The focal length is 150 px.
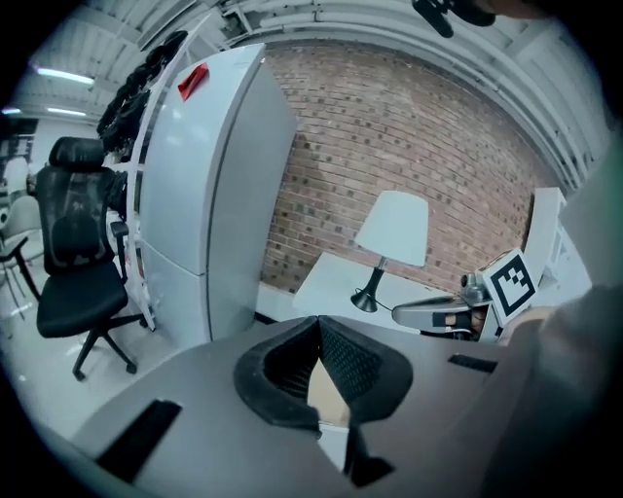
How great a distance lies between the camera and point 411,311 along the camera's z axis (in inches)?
6.35

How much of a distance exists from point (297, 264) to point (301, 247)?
12.3 centimetres

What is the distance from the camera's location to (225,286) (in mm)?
625

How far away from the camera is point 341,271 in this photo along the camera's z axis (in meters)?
0.710

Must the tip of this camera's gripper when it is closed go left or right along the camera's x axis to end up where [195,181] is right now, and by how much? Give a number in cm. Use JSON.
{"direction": "left", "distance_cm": 37.2}

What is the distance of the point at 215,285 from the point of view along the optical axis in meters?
0.552

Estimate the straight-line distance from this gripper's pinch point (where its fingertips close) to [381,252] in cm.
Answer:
28.4

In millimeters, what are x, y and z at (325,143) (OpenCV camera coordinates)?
(81, -663, 809)

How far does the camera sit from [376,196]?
83.1cm

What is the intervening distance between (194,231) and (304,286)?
0.408 metres

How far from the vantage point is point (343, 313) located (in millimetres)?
399

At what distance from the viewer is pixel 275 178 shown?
767mm

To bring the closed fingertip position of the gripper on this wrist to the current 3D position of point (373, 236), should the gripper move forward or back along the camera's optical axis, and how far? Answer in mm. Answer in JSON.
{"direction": "forward", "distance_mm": 252}

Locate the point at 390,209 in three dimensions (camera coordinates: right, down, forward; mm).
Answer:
(199, -99, 343)

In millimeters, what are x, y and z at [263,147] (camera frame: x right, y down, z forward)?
(-215, -441, 548)

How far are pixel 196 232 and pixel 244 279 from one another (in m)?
0.466

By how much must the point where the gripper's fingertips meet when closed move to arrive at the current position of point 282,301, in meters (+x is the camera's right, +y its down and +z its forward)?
(-0.236, 0.347, 0.959)

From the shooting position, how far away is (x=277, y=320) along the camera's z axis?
3.554 feet

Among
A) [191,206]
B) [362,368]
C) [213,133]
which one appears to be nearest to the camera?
[362,368]

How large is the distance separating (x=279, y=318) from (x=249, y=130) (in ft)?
3.875

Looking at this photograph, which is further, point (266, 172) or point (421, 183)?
point (421, 183)

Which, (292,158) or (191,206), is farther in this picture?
(292,158)

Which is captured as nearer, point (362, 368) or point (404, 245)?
point (362, 368)

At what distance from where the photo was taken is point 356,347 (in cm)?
6.7

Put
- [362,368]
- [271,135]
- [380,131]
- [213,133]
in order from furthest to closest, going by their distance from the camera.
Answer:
[380,131]
[271,135]
[213,133]
[362,368]

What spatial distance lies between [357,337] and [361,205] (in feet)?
2.915

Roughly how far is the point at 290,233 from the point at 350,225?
398 millimetres
